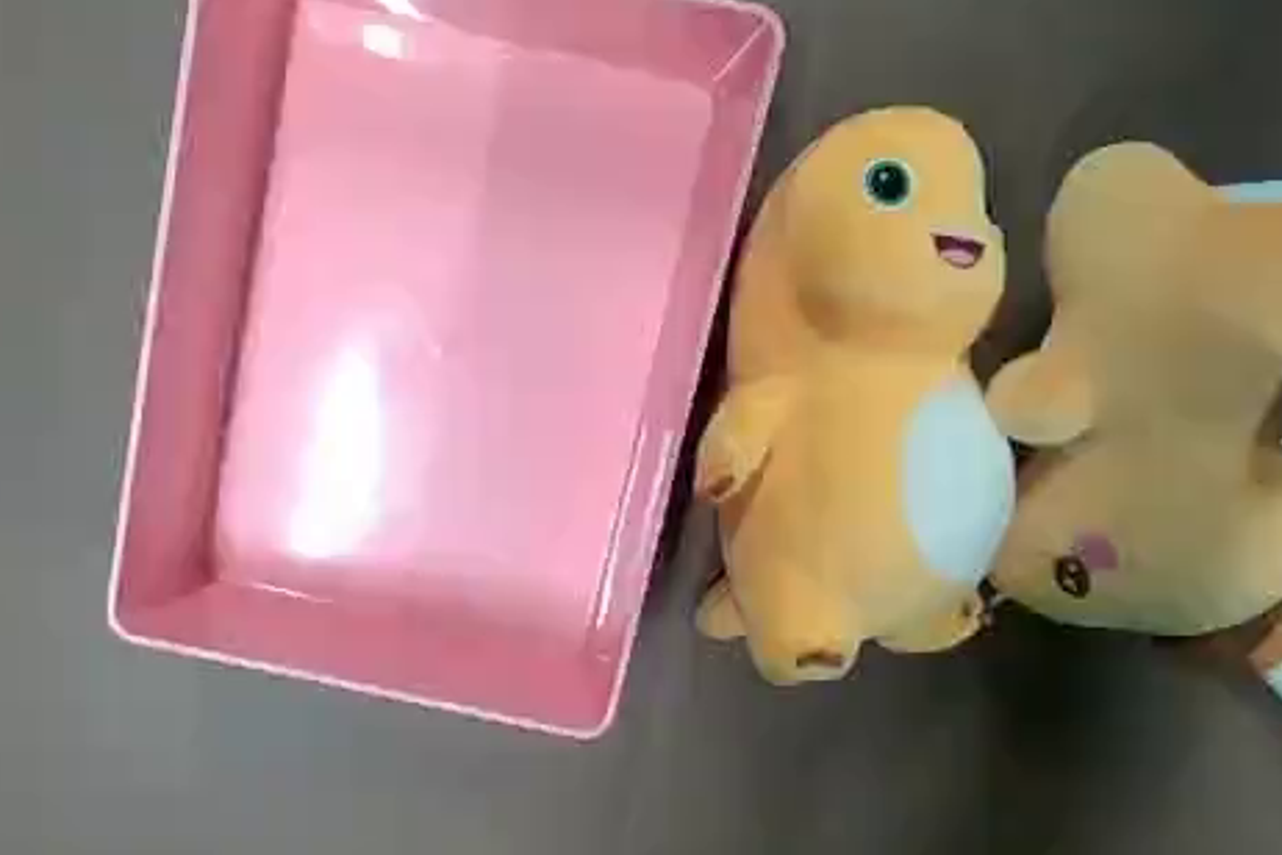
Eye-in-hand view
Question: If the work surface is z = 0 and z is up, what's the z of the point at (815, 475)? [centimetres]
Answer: 11.1

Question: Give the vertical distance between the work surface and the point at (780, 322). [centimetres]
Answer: 8.2

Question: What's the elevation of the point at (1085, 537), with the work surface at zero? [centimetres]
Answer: 10.0

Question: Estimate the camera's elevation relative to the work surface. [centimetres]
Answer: 57.2

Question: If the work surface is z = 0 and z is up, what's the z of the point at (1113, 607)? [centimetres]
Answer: 10.0

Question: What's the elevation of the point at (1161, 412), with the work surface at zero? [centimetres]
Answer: 11.7

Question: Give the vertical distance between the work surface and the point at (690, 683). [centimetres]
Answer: 0.0

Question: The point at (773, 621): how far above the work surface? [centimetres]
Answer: 11.3

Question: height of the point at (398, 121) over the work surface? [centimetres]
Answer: 0.0

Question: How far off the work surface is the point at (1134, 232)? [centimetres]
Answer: 10.4

